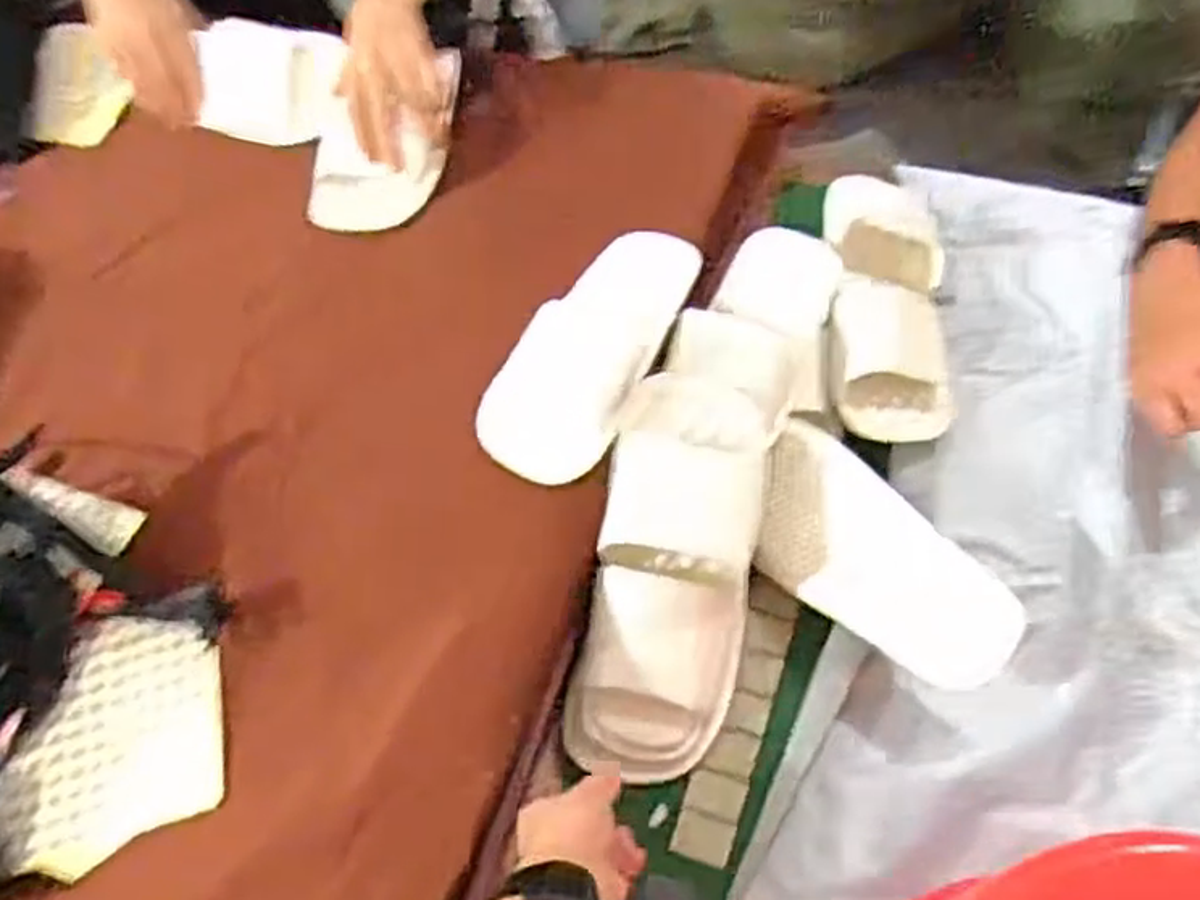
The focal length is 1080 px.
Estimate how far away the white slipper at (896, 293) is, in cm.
91.1
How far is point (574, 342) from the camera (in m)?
0.790
